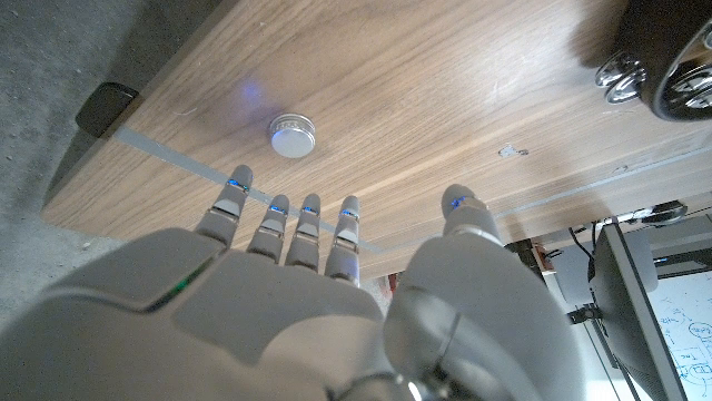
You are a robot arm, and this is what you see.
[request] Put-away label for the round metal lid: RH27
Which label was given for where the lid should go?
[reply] RH27
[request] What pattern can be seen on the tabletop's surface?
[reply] Wood grain
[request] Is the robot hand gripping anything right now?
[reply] No, its fingers are open and it isn't holding anything.
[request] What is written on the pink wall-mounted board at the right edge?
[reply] The board is white, not pink; it has handwritten marks and sketches.
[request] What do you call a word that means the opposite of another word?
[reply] An antonym
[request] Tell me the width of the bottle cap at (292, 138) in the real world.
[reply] ~35 mm
